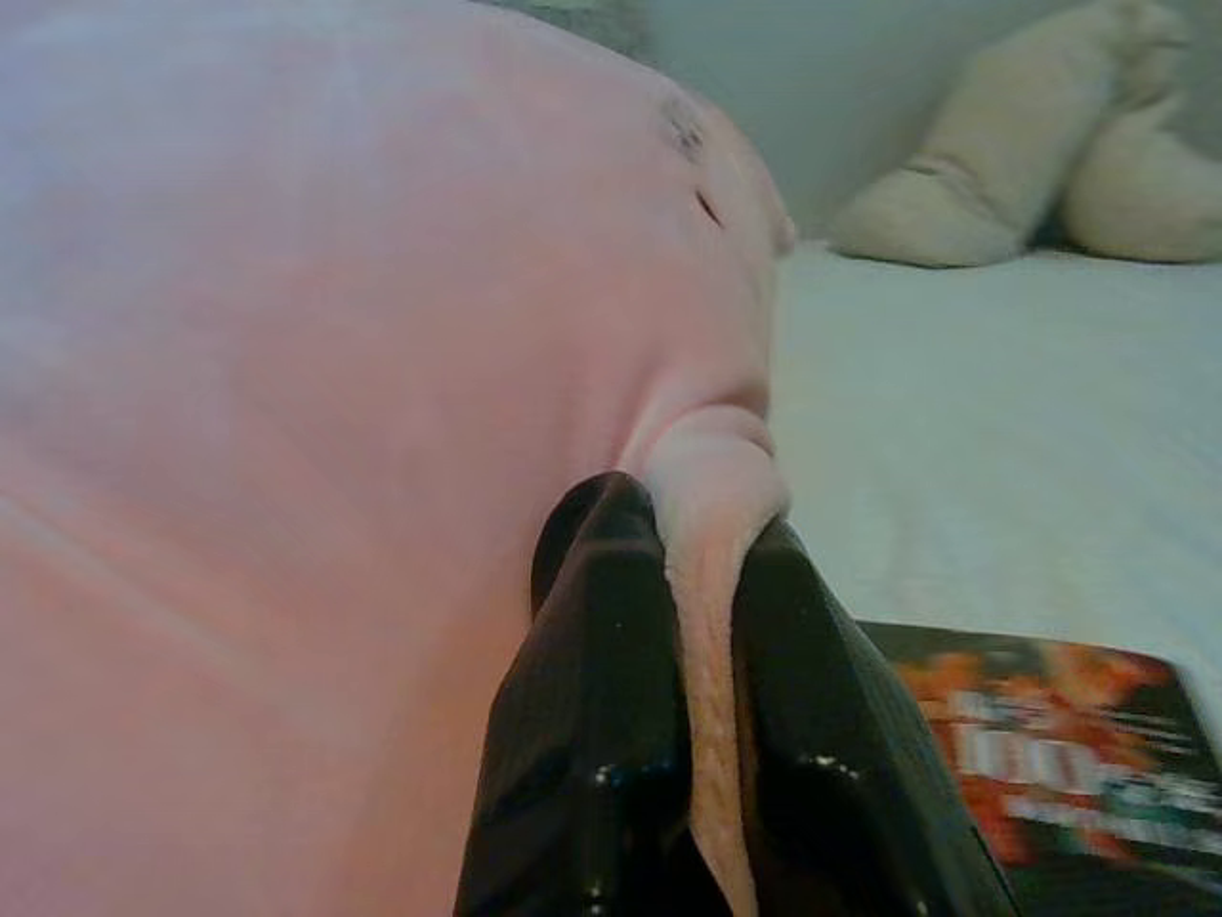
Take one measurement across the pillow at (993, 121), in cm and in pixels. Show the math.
True size ≈ 19.2 cm
Opposite edges: (955, 88), (1061, 181)
Size in the image = √((1061 − 955)² + (181 − 88)²) = 141 px
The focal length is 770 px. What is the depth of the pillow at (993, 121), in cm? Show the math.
Depth = focal length × true size ÷ size in the image = 770 × 19.2 ÷ 141 = 104.9 cm
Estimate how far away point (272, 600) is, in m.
0.096
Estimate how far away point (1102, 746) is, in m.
0.278
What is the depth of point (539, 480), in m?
0.110
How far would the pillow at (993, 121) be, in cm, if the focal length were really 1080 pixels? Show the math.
Depth = focal length × true size ÷ size in the image = 1080 × 19.2 ÷ 141 = 147.1 cm
